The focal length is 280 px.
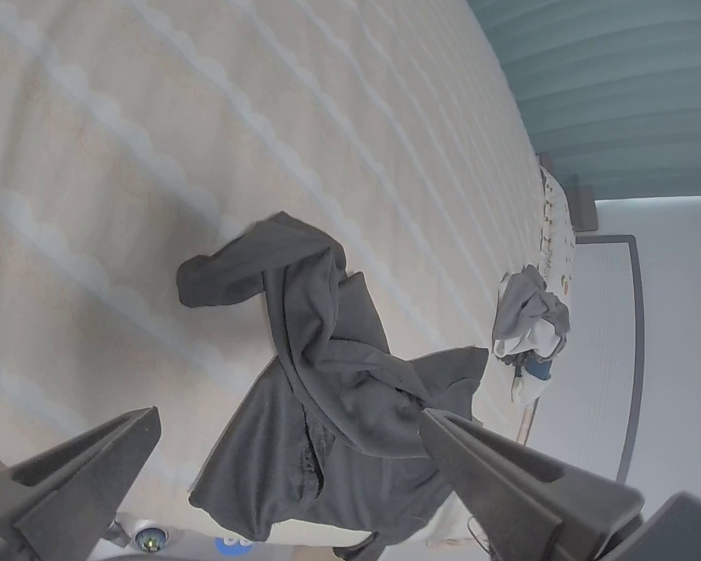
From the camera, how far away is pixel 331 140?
234 mm

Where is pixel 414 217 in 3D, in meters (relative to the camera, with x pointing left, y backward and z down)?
(-0.076, -0.332, -0.073)

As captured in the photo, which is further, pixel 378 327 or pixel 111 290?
pixel 378 327

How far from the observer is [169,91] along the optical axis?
133 mm

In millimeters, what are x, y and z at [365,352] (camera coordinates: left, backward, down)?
(-13, -233, 59)

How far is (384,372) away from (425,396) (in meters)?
0.086

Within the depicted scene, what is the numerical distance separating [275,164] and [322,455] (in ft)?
0.792

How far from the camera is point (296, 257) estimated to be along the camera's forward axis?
0.513 feet

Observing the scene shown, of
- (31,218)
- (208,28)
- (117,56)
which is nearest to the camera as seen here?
(31,218)

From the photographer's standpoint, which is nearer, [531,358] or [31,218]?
[31,218]

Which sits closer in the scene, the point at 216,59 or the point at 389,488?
the point at 216,59

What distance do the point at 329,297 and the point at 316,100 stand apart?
176mm

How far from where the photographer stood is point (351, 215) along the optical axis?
0.830 feet

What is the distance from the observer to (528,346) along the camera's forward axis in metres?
0.559

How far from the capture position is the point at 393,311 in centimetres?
30.5

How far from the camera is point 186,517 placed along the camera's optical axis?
145 millimetres

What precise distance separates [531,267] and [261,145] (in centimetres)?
82.9

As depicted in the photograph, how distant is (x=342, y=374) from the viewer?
23.0 cm

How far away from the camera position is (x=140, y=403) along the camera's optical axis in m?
0.128

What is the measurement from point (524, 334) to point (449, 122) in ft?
1.444

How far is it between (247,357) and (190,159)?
5.40 inches

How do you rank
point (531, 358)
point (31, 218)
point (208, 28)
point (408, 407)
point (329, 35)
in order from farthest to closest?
point (531, 358) > point (408, 407) > point (329, 35) > point (208, 28) > point (31, 218)

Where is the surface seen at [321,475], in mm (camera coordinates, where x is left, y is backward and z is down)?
(18, -214, 167)
